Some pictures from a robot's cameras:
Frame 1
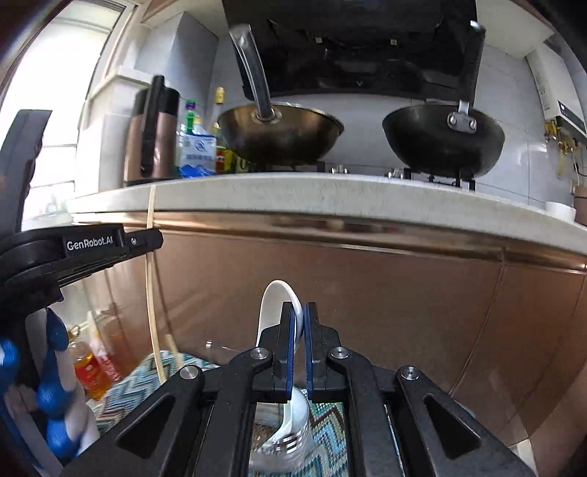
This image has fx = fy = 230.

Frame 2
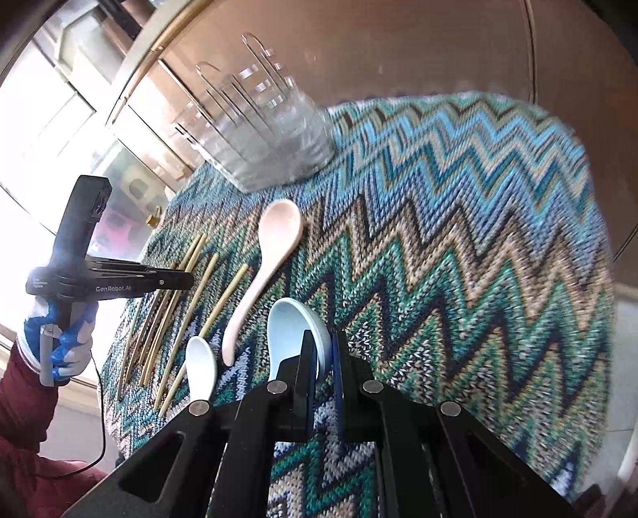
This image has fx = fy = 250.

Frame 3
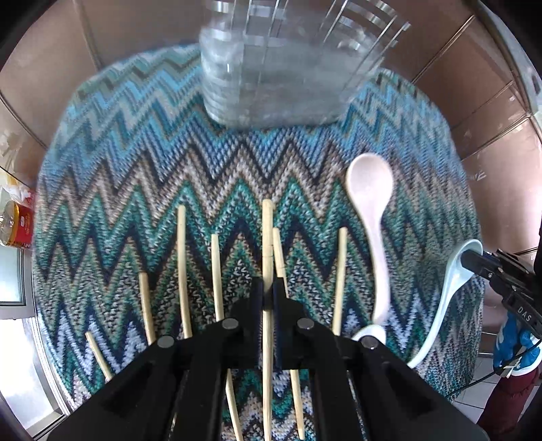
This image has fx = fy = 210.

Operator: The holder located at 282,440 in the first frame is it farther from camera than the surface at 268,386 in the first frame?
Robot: Yes.
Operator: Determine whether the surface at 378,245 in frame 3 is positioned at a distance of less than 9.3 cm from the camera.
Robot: No.
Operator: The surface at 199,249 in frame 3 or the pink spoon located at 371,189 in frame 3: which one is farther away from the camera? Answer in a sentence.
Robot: Between the surface at 199,249 in frame 3 and the pink spoon located at 371,189 in frame 3, the object deeper in the scene is the pink spoon located at 371,189 in frame 3.
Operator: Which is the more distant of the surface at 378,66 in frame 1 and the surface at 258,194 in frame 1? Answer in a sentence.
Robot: Seen from the camera, of the surface at 378,66 in frame 1 and the surface at 258,194 in frame 1 the further one is the surface at 378,66 in frame 1.
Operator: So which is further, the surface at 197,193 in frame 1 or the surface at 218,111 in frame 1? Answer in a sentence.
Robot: Of the surface at 197,193 in frame 1 and the surface at 218,111 in frame 1, the more remote from the camera is the surface at 218,111 in frame 1.
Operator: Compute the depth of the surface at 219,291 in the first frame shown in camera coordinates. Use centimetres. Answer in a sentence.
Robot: The estimated depth of the surface at 219,291 in the first frame shown from the camera is 33.2 cm.
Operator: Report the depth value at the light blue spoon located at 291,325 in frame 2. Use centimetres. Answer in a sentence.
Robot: In camera coordinates, the light blue spoon located at 291,325 in frame 2 has a depth of 14.5 cm.
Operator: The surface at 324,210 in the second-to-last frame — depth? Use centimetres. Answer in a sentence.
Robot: From the lens, the surface at 324,210 in the second-to-last frame is about 22.1 cm away.
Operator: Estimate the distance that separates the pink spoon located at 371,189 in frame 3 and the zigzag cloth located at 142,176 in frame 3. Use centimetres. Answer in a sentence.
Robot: A straight line from the pink spoon located at 371,189 in frame 3 to the zigzag cloth located at 142,176 in frame 3 would be 19.0 cm long.
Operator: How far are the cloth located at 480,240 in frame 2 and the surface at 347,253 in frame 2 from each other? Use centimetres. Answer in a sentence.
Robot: distance from the cloth located at 480,240 in frame 2 to the surface at 347,253 in frame 2 is roughly 9.9 cm
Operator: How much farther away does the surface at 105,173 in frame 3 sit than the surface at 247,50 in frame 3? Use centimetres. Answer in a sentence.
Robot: The additional distance from the camera to the surface at 105,173 in frame 3, beyond the surface at 247,50 in frame 3, is 4.9 cm.
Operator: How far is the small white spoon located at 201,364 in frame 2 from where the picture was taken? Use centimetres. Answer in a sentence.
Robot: The estimated depth of the small white spoon located at 201,364 in frame 2 from the camera is 18.6 cm.
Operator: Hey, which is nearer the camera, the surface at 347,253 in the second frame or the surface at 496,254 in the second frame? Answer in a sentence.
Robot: Of the surface at 496,254 in the second frame and the surface at 347,253 in the second frame, the one nearer the lens is the surface at 496,254 in the second frame.
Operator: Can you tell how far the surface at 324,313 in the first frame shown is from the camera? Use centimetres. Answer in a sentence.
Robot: The surface at 324,313 in the first frame shown lies at roughly 29.4 cm from the camera.
